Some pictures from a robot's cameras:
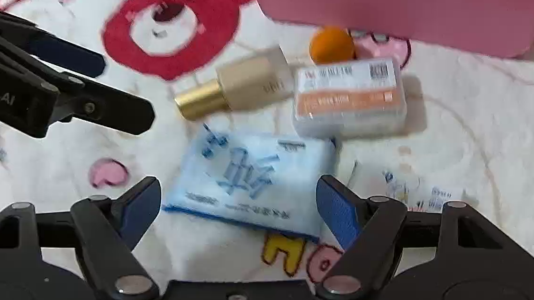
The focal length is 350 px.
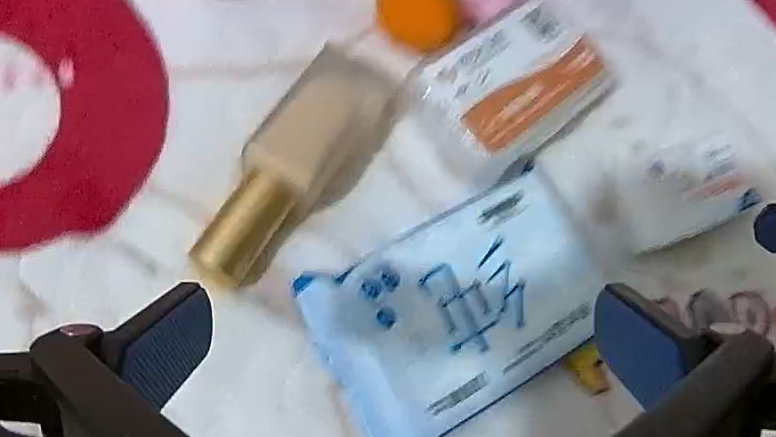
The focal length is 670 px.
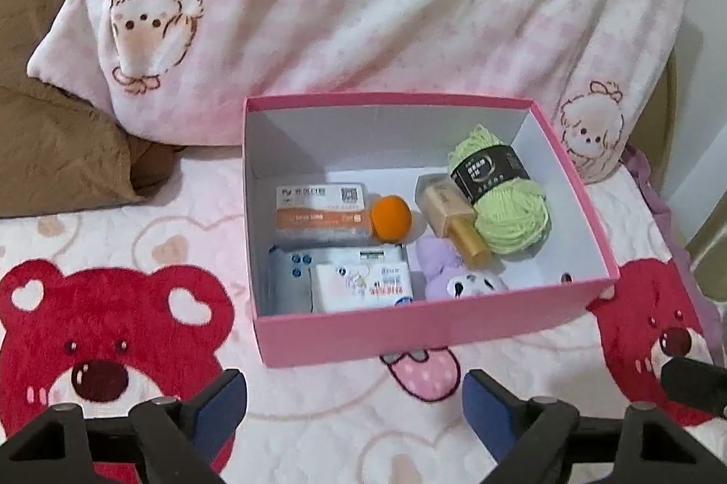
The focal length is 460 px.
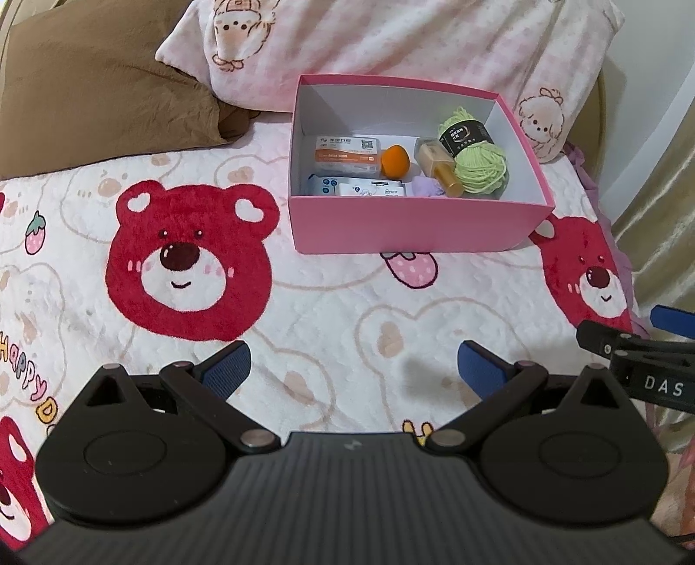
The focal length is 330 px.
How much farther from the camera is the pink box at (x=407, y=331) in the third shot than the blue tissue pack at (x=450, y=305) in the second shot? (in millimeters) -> 77 mm
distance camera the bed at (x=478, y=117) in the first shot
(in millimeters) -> 234 mm
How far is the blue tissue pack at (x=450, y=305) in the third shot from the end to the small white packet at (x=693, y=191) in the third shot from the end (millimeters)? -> 130 mm
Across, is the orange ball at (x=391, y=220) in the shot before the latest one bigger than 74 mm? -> no
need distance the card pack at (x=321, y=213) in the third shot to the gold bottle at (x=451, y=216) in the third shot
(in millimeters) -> 115 mm
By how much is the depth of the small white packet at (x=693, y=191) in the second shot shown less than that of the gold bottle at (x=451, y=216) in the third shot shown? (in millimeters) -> 109 mm
